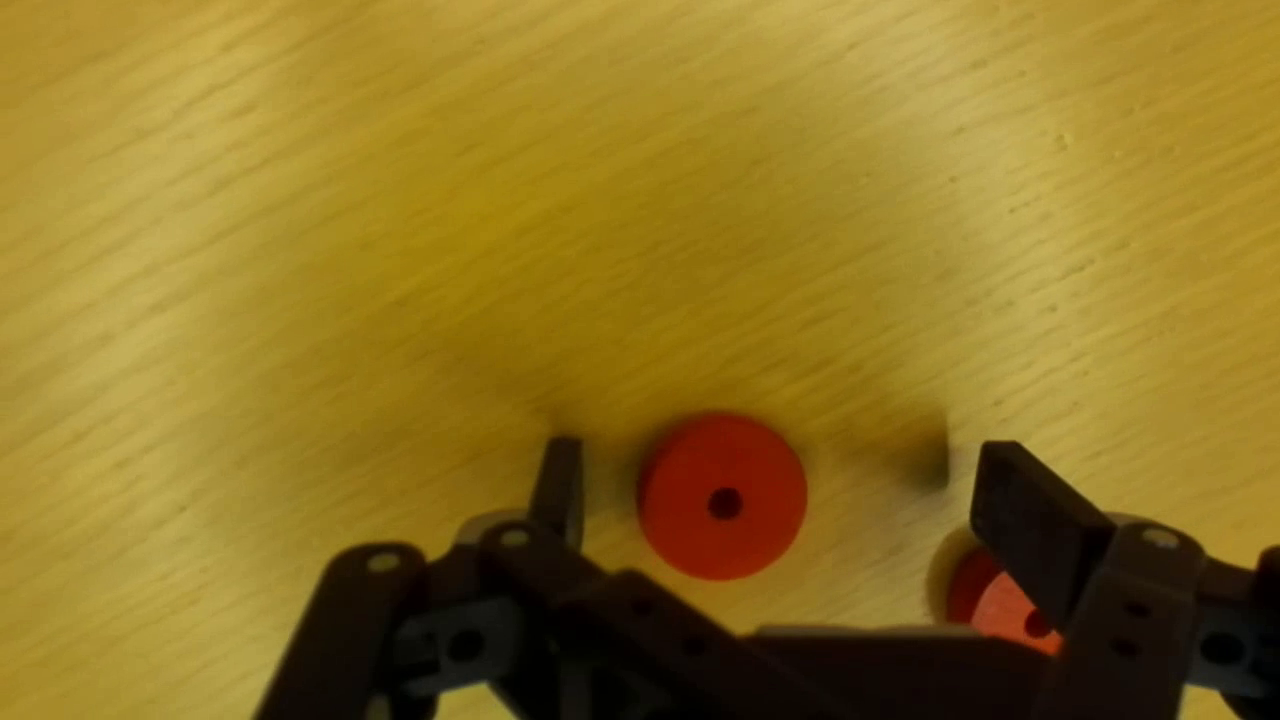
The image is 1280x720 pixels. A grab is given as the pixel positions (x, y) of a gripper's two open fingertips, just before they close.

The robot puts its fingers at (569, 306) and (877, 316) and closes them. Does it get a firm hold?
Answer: No

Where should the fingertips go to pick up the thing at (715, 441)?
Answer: [[599, 550], [831, 424]]

